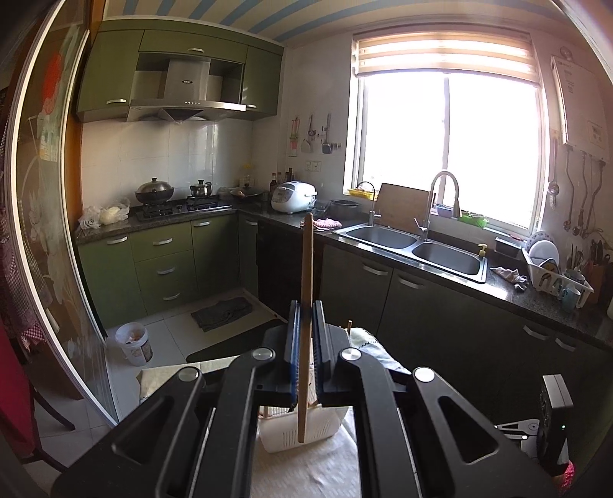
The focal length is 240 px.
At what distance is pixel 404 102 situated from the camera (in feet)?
4.349

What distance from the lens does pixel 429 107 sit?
1.210m

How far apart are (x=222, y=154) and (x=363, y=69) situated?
1519 millimetres

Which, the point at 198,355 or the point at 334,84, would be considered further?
the point at 334,84

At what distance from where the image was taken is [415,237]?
128.0cm

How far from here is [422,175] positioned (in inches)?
54.77

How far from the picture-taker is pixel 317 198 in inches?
75.06

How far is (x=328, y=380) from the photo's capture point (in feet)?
0.233

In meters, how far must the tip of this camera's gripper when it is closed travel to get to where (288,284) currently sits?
1.418

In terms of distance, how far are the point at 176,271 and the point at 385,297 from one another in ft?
4.683

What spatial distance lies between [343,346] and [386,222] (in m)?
1.465

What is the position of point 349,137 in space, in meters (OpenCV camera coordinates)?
(0.335, -0.854, 1.613)

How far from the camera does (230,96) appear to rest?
170.0 cm

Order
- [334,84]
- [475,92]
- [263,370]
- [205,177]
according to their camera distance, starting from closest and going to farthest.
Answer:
[263,370] < [475,92] < [334,84] < [205,177]

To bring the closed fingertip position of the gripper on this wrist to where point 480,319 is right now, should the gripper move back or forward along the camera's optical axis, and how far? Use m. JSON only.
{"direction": "forward", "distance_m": 0.573}

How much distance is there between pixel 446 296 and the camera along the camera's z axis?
80.1cm

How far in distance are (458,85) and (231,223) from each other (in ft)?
6.440

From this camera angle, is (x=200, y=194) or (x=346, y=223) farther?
(x=200, y=194)

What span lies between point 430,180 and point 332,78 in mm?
1132

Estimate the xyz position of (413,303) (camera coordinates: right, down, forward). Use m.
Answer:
(0.466, 0.225, 0.919)

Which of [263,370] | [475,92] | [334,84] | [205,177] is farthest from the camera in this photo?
[205,177]

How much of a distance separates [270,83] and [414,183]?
5.078ft

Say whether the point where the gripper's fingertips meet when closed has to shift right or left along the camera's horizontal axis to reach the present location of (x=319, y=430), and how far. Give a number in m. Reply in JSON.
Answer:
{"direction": "right", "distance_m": 0.024}

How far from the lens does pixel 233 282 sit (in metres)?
1.984

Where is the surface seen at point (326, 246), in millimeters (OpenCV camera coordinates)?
(114, -26, 1212)

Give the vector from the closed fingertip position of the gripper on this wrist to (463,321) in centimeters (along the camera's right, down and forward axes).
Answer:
(63.5, 24.6, 62.8)
